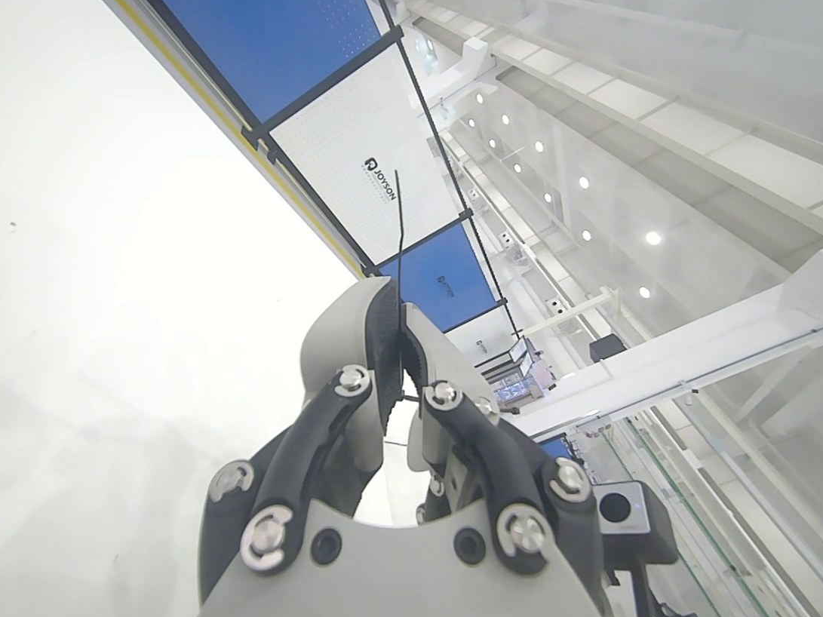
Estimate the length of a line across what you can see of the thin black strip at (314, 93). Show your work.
Physical size ≈ 99.3 cm
Endpoints: (256, 137), (401, 29)
Apparent size = √((401 − 256)² + (137 − 29)²) = 181 px
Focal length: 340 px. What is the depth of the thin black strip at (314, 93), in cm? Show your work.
Depth = focal length × physical size / apparent size = 340 × 99.3 / 181 = 186.5 cm
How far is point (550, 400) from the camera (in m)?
4.080
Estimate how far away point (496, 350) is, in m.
4.256
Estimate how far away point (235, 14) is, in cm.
162.0
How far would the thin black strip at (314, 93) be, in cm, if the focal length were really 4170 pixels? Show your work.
Depth = focal length × physical size / apparent size = 4170 × 99.3 / 181 = 2287.7 cm
